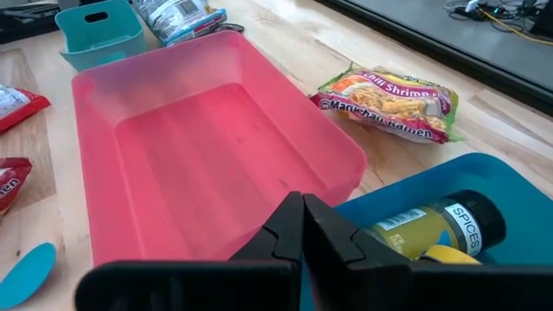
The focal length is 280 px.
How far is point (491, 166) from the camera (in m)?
0.199
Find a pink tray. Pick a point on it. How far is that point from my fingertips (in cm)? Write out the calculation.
Where the fingertips would meet: pixel (303, 205), depth ≈ 10.9 cm
Pink tray: pixel (206, 137), depth ≈ 31.8 cm
Forward = object depth − fingertip depth = 31.8 − 10.9 = 20.9 cm
Right of the fingertips ≈ -9.0 cm
Down from the fingertips ≈ -4.1 cm
Distance = √(forward² + right² + down²) = √(20.9² + (-9.0)² + (-4.1)²) = 23.1 cm
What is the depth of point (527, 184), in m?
0.186
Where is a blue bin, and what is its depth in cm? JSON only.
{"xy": [100, 26], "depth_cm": 44.8}
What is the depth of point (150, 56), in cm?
31.4
